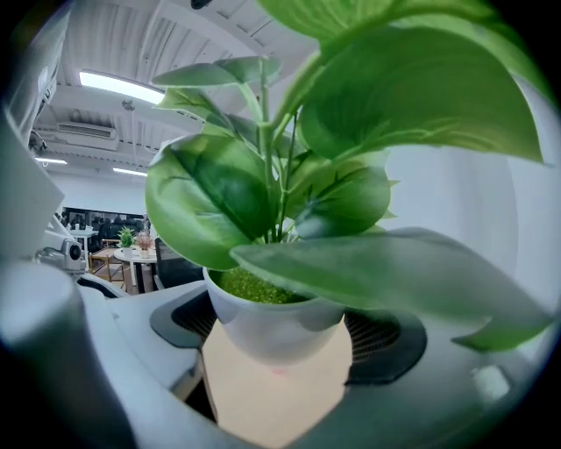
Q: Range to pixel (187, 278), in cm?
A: 107.0 cm
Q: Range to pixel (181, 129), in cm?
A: 162.3 cm
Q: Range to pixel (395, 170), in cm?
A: 54.7 cm
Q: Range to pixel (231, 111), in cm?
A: 152.3 cm
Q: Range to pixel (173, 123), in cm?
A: 151.1 cm
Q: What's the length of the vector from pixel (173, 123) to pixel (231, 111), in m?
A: 1.052 m
